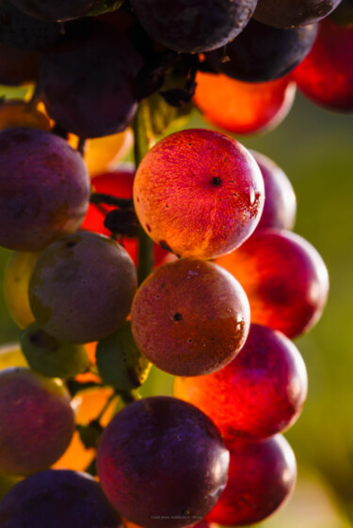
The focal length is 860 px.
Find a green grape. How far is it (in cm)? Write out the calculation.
Location: (82, 287)
Edges: (53, 335), (112, 240)
Span in pixels = sqrt((112 - 53)**2 + (335 - 240)**2) = 112 px
Actual span ~ 1.4 cm
Depth = focal length * actual span / span in pixels = 860 * 1.4 / 112 = 10.8 cm
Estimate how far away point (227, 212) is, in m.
0.10
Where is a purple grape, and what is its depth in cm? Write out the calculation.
Location: (162, 462)
Edges: (123, 409), (200, 517)
Span in pixels = sqrt((200 - 123)**2 + (517 - 409)**2) = 133 px
Actual span ~ 1.6 cm
Depth = focal length * actual span / span in pixels = 860 * 1.6 / 133 = 10.3 cm
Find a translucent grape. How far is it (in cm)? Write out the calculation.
Location: (252, 387)
Edges: (201, 410), (303, 363)
Span in pixels = sqrt((303 - 201)**2 + (410 - 363)**2) = 112 px
Actual span ~ 1.4 cm
Depth = focal length * actual span / span in pixels = 860 * 1.4 / 112 = 10.8 cm
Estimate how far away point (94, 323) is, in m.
0.11
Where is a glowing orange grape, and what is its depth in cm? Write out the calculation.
Location: (199, 194)
Edges: (139, 164), (257, 223)
Span in pixels = sqrt((257 - 139)**2 + (223 - 164)**2) = 132 px
Actual span ~ 1.5 cm
Depth = focal length * actual span / span in pixels = 860 * 1.5 / 132 = 9.8 cm
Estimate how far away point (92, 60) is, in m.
0.11
